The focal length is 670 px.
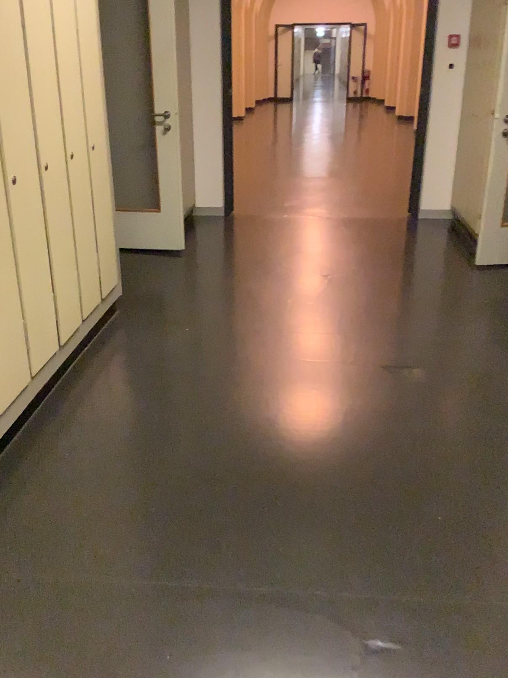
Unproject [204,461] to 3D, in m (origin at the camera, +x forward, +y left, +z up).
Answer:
(2.50, 0.18, -0.45)

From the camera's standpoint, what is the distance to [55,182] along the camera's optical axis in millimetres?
2831

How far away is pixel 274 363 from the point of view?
327cm

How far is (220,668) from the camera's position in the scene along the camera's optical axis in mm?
1672

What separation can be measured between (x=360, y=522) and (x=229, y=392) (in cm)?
99

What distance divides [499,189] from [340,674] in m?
3.67

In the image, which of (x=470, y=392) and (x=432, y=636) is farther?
(x=470, y=392)

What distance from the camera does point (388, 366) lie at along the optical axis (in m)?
3.23

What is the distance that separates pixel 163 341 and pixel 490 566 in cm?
203

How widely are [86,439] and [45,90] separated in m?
1.41

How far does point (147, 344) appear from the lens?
3491 millimetres

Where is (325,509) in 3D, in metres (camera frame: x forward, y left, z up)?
(2.25, -0.24, -0.56)

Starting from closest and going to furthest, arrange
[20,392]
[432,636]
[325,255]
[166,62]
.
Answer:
[432,636], [20,392], [166,62], [325,255]

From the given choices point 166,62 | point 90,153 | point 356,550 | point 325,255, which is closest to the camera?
point 356,550

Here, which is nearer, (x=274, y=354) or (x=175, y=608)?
(x=175, y=608)

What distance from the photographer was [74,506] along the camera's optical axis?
88.4 inches

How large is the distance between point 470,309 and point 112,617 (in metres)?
2.82

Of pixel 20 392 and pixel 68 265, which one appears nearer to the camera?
pixel 20 392

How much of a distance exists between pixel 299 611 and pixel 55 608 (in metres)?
0.66

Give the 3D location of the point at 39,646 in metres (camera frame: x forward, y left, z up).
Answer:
(1.73, 0.55, -0.78)

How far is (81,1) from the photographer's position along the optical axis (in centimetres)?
297

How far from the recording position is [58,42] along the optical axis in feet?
9.12

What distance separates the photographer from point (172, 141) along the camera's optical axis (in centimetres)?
482
